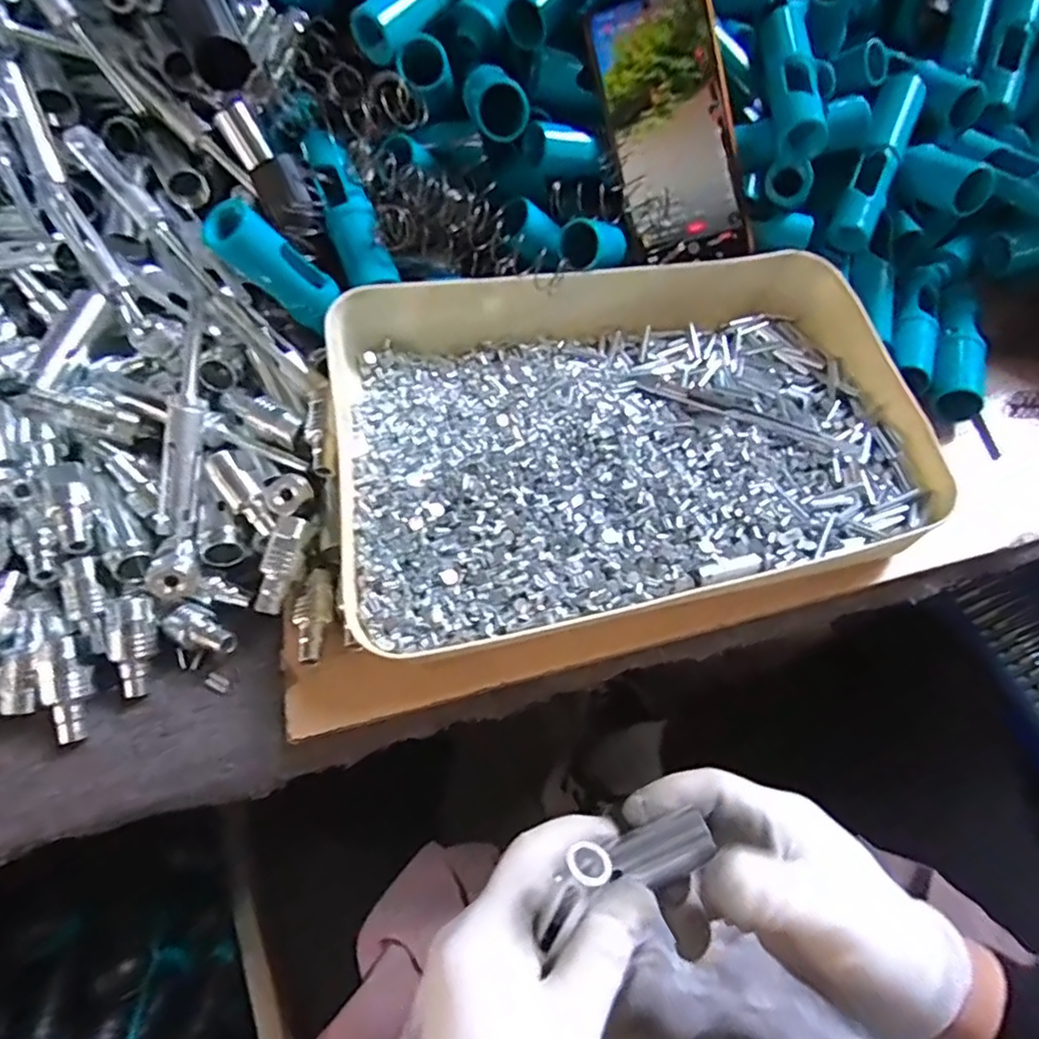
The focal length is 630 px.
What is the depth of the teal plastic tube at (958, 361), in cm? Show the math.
Opposite edges: (964, 283), (956, 422)
Real span ≈ 9.7 cm
Span in pixels = √((964 - 956)² + (422 - 283)²) = 139 px
Depth = focal length × real span / span in pixels = 630 × 9.7 / 139 = 44.0 cm
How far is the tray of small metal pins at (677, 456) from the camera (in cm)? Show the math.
Opposite edges: (340, 525), (953, 476)
Real span ≈ 35.9 cm
Span in pixels = √((953 - 340)² + (525 - 476)²) = 615 px
Depth = focal length × real span / span in pixels = 630 × 35.9 / 615 = 36.8 cm
